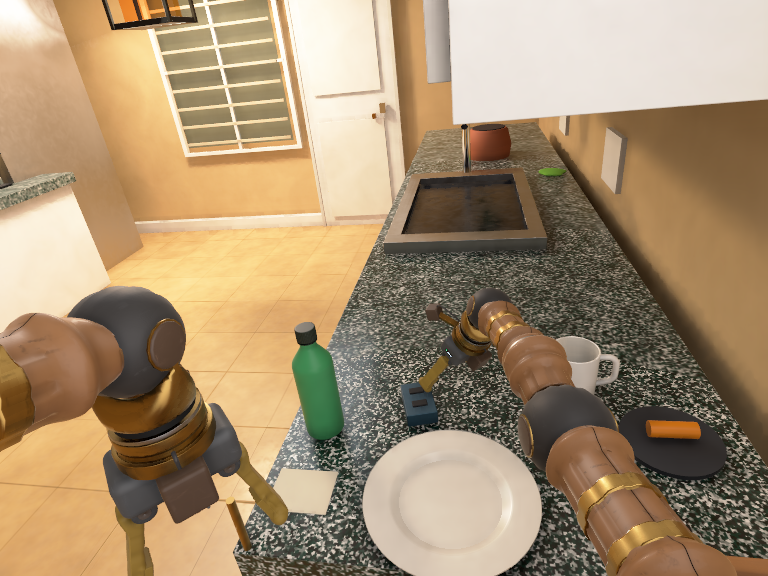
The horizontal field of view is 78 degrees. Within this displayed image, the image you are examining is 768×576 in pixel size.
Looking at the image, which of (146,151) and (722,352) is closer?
(722,352)

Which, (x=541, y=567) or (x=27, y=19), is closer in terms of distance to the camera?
(x=541, y=567)

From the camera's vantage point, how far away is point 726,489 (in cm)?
68.1

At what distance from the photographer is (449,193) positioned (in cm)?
202.5

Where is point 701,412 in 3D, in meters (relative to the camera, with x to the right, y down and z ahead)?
(0.545, 0.214, 0.814)

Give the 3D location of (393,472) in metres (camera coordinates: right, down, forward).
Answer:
(0.015, 0.292, 0.751)

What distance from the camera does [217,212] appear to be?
4.834 m

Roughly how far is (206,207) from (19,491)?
3279 mm

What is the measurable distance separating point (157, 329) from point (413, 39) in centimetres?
406.7

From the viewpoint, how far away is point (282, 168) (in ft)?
14.750

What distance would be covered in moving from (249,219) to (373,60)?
1.935m

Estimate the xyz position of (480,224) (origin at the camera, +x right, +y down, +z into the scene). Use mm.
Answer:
(340, -224, 1668)

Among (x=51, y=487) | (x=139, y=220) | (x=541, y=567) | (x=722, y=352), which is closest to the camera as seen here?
(x=541, y=567)

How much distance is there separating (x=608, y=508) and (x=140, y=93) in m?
5.084

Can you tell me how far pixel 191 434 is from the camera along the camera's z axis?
32.9cm

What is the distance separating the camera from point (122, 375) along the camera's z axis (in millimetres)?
280

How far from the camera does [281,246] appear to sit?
425.6cm

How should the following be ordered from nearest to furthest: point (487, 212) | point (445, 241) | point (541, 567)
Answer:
point (541, 567) < point (445, 241) < point (487, 212)

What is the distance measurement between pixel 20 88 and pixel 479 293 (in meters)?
4.094

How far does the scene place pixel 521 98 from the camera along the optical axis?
1.995 ft

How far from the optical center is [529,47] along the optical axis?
58.0cm

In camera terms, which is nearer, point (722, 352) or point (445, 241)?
point (722, 352)

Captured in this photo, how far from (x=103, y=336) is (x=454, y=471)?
24.24 inches
